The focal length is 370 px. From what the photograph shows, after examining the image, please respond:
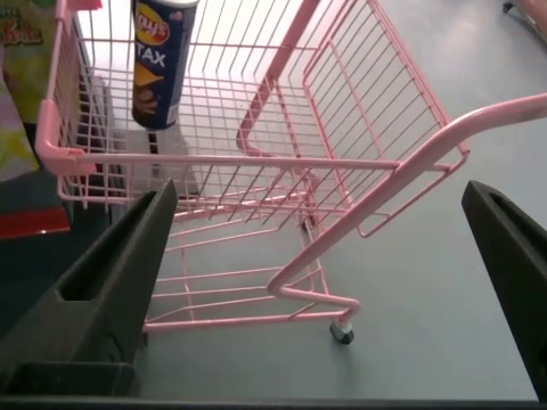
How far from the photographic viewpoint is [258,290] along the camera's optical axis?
108.3 cm

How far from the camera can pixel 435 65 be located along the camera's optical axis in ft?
6.823

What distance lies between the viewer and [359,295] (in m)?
1.176

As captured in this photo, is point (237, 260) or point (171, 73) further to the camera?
point (237, 260)

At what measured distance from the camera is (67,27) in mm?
494

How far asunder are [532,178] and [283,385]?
1.516 m

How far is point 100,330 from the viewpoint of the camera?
0.242 ft

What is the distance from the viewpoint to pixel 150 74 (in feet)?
1.619

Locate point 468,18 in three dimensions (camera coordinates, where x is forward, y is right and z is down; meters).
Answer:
(2.446, 1.294, -1.234)

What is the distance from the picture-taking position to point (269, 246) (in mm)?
1163

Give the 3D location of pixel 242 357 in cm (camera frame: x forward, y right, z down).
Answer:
(100.8, -8.2, 40.6)

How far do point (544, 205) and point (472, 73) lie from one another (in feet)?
2.958

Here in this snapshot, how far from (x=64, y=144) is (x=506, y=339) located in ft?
4.421

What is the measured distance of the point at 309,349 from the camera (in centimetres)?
105.7

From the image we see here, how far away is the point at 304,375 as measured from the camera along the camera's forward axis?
3.340ft

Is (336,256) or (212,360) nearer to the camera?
(212,360)

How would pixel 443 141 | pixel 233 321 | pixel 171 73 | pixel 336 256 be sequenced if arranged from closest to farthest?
pixel 443 141 → pixel 171 73 → pixel 233 321 → pixel 336 256

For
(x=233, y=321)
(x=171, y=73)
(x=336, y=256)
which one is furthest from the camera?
(x=336, y=256)

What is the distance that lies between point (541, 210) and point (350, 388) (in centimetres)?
124.2

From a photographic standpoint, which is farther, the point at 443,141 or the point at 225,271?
the point at 225,271

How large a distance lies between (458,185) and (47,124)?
4.991 feet

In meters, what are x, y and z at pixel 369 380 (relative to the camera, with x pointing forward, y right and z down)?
(1.043, 0.269, 0.493)

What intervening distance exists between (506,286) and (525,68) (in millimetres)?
2789
